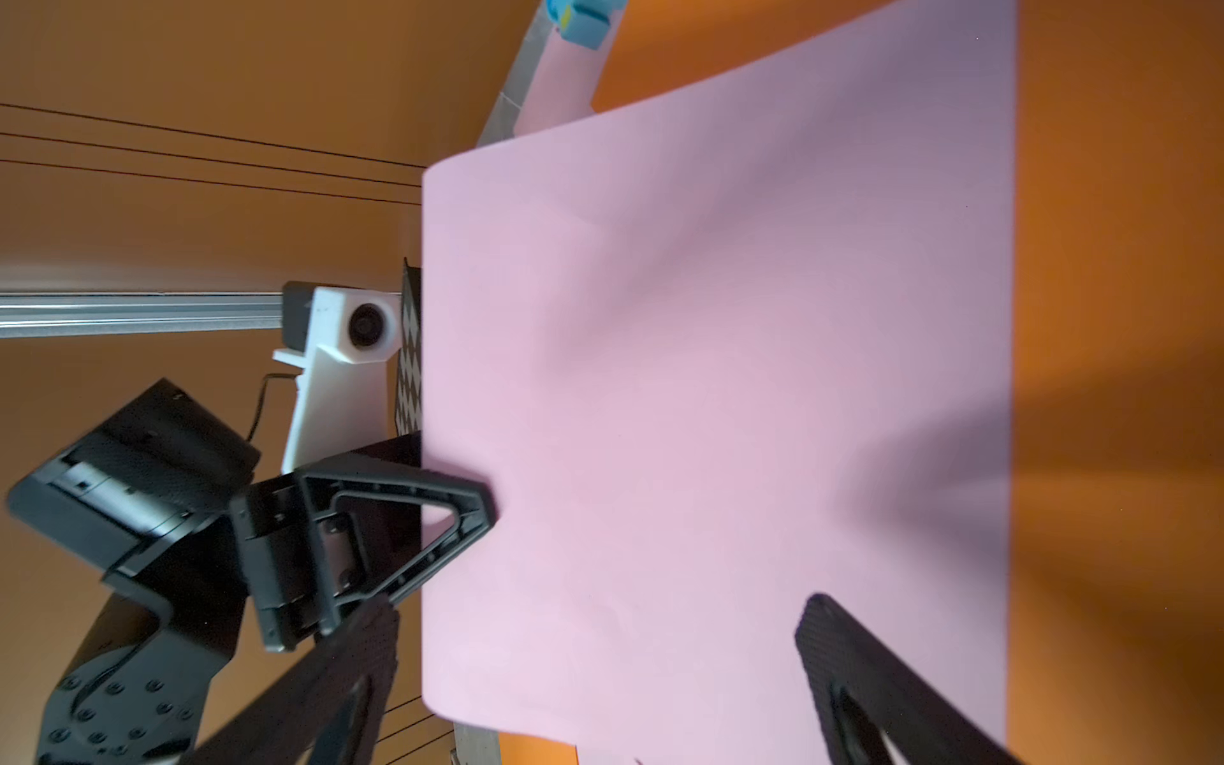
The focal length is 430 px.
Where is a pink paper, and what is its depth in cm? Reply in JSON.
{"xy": [716, 291], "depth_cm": 12.9}
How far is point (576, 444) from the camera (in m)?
0.15
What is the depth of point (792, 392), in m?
0.12
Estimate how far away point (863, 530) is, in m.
0.12
